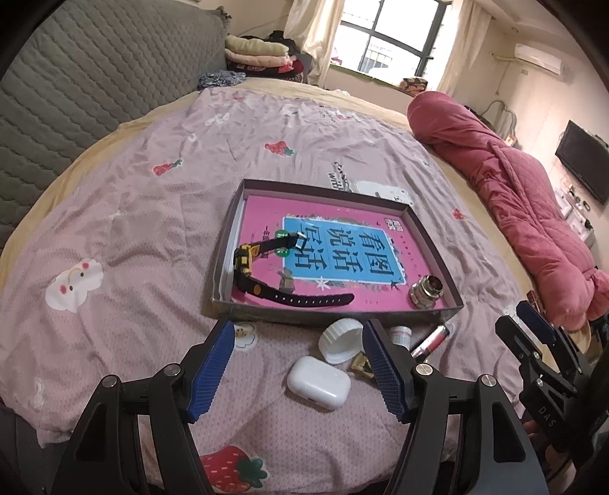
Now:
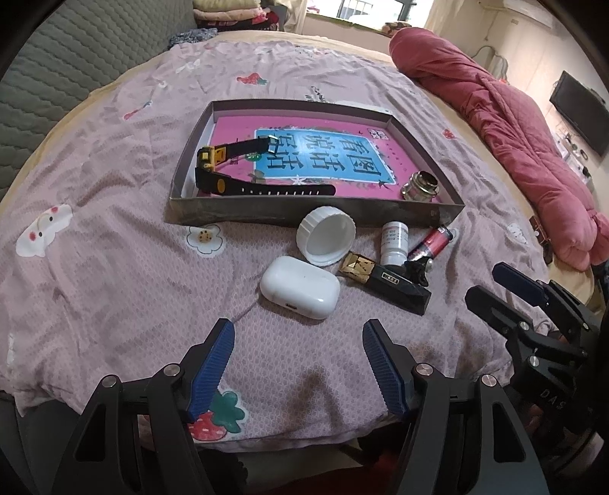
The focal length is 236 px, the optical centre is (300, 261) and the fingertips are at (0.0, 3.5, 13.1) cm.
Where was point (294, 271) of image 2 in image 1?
[315, 372]
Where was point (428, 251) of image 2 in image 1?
[426, 349]
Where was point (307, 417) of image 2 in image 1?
[315, 478]
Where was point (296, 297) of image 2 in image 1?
[316, 393]
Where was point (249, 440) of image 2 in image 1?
[266, 492]
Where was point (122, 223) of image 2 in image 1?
[161, 305]
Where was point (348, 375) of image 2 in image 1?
[350, 450]
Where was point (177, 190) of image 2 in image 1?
[215, 286]
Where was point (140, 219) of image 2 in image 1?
[180, 308]
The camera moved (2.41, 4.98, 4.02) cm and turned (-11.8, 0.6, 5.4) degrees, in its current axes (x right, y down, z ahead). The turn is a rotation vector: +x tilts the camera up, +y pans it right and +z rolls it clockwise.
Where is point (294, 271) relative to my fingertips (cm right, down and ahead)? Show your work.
Same point in image 1: (315, 372)
Lens distortion: too large to triangulate
Estimated depth ≈ 17.6 cm
Right of the camera = (x - centre x) * depth / focal length = (294 - 300) * 17.6 / 236 = -0.4 cm
Down from the camera = (y - centre y) * depth / focal length = (271 - 261) * 17.6 / 236 = 0.7 cm
From the fingertips = (right, down, depth) - fingertips = (-0.4, 0.7, 17.6) - (0.0, 3.5, 13.1) = (-0.4, -2.8, 4.5) cm
Between the fingers? no
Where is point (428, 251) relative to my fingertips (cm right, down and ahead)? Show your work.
Same point in image 1: (426, 349)
Lens distortion: too large to triangulate
Estimated depth ≈ 22.0 cm
Right of the camera ≈ 13.4 cm
Down from the camera ≈ -1.0 cm
From the fingertips = (right, down, depth) - fingertips = (13.4, -1.0, 22.0) - (0.0, 3.5, 13.1) = (13.4, -4.5, 8.9) cm
Between the fingers? no
